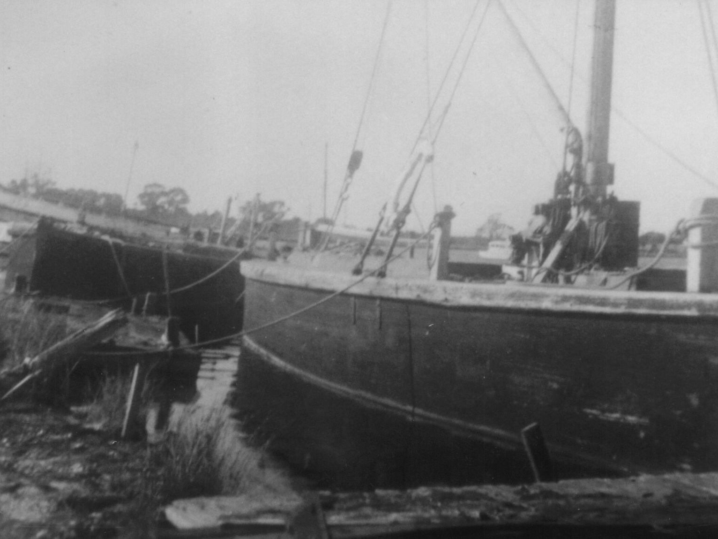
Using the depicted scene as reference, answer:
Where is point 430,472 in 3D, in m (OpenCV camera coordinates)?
(0.71, 2.00, 5.34)

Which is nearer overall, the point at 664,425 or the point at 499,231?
the point at 664,425

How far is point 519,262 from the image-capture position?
22.7 ft

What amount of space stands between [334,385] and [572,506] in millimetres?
5108

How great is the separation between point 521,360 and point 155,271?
11.4 metres

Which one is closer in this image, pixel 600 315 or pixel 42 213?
pixel 600 315

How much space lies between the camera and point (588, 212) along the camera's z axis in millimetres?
6111

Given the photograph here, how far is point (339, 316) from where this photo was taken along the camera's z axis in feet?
23.1

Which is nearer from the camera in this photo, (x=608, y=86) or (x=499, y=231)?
(x=608, y=86)

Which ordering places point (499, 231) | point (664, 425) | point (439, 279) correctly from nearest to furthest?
point (664, 425), point (439, 279), point (499, 231)

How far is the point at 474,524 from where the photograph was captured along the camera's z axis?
7.26 feet

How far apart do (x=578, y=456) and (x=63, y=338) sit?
6171mm

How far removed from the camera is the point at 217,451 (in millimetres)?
4309

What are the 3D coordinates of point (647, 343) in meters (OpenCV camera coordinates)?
(2.26, 0.58, 4.31)

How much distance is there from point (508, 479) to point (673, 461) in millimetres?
1390

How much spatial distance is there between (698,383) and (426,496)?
2764 millimetres

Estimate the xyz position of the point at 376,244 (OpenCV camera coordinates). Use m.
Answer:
(0.44, -0.64, 13.81)

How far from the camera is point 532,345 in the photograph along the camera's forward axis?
4.91 metres

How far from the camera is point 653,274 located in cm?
549

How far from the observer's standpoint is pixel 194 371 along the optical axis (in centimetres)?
887

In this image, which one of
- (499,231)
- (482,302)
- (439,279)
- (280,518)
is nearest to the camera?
(280,518)

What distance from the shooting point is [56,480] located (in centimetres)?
357

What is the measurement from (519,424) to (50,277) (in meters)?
10.6
